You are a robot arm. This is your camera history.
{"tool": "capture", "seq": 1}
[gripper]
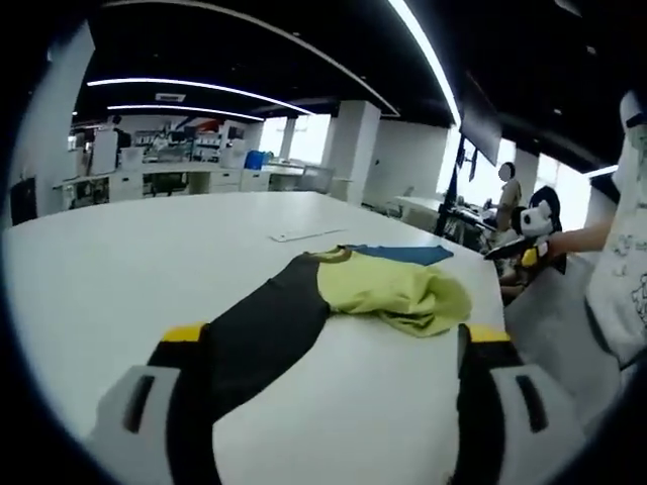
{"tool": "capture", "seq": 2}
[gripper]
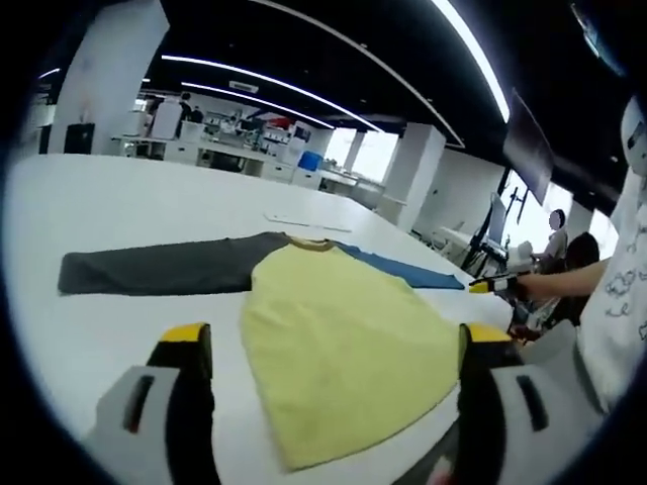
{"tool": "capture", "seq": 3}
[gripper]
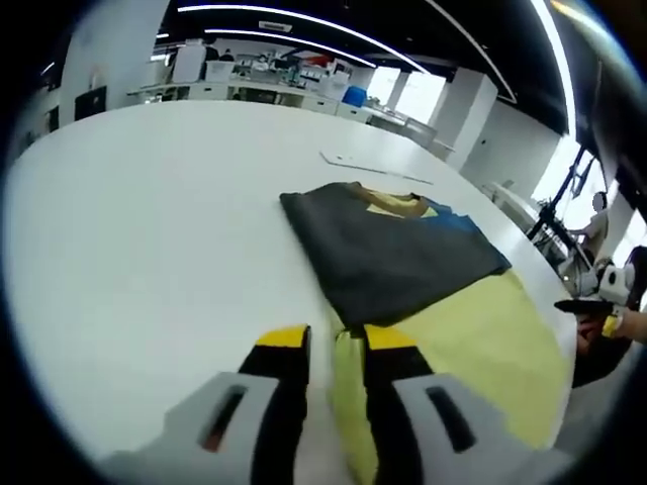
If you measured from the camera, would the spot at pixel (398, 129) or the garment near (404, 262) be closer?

garment near (404, 262)

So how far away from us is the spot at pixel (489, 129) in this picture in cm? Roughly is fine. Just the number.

367

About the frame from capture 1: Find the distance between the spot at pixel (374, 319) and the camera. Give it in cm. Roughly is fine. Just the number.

32

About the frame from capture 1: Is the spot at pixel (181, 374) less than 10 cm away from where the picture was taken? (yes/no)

Yes.

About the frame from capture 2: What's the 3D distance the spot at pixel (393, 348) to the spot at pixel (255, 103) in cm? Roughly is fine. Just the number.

754

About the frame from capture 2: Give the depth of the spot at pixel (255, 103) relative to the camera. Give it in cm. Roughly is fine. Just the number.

569

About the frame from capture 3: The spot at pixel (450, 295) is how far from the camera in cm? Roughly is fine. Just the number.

18

